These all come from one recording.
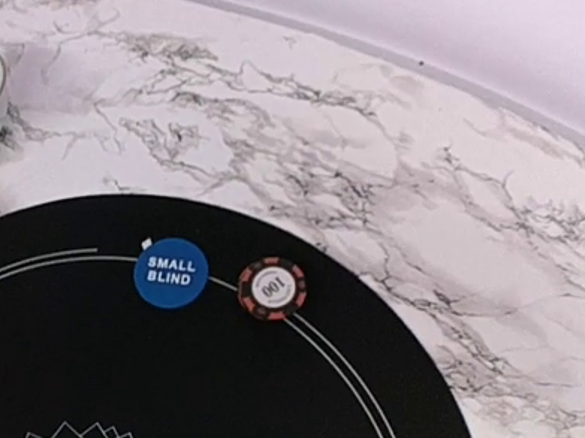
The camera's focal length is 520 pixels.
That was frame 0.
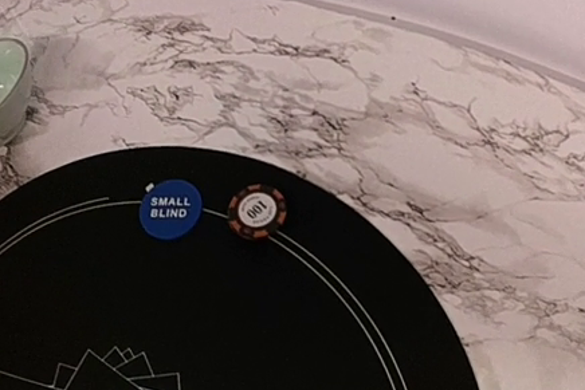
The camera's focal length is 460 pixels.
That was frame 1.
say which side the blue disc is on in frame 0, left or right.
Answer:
left
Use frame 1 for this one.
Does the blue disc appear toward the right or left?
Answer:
left
